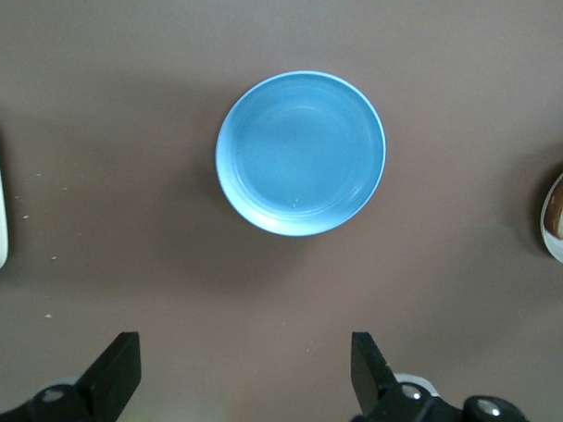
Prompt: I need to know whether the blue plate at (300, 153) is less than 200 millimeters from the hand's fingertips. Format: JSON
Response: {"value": false}

